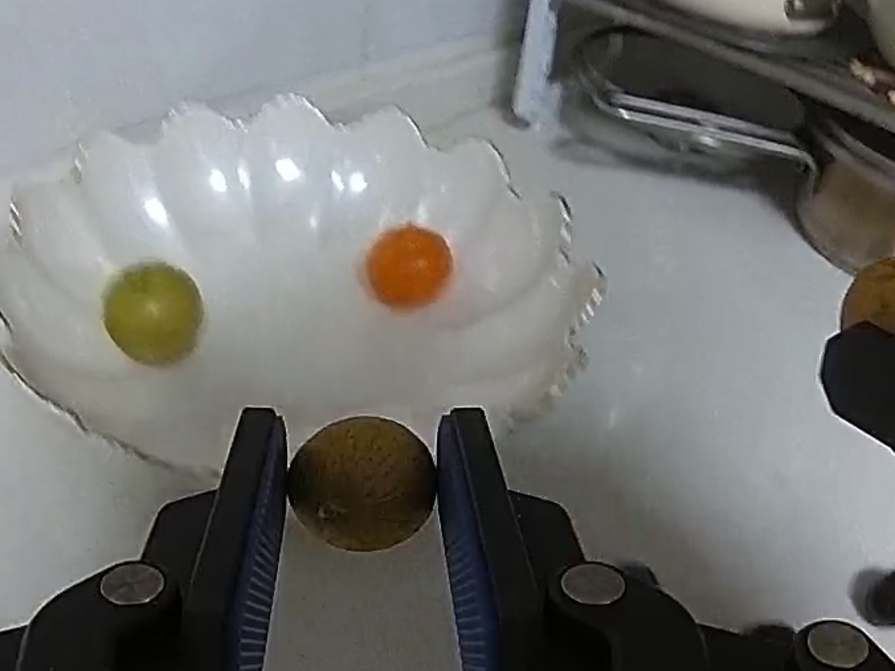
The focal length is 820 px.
Operator: Towing the brownish-yellow round fruit near column 366, row 474 and the orange fruit near column 409, row 265 away from the lens together, is the orange fruit near column 409, row 265 the trailing one? Return JSON.
Robot: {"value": "no"}
Operator: If the camera may only move in a straight line, which of the orange fruit near column 409, row 265 or the brownish-yellow round fruit near column 366, row 474 is the shorter trip to bump? Return JSON.
Robot: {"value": "the brownish-yellow round fruit"}
Operator: Which side of the brownish-yellow round fruit near column 366, row 474 would I tap, right or left as seen in the image, to move it farther from the green fruit near column 152, row 302? Return JSON.
Robot: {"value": "left"}
Operator: If the green fruit near column 152, row 302 and the orange fruit near column 409, row 265 traded places, would the orange fruit near column 409, row 265 then be on the left or right of the green fruit near column 152, row 302 in the photo? Return JSON.
Robot: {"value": "left"}
Operator: Reading the image from its top edge downward, does the brownish-yellow round fruit near column 366, row 474 come after the orange fruit near column 409, row 265? Return JSON.
Robot: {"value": "yes"}
Operator: Could the gripper sweep through the whole right half of the photo and hit the part of the white scalloped bowl near column 270, row 205? Return JSON.
Robot: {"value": "no"}
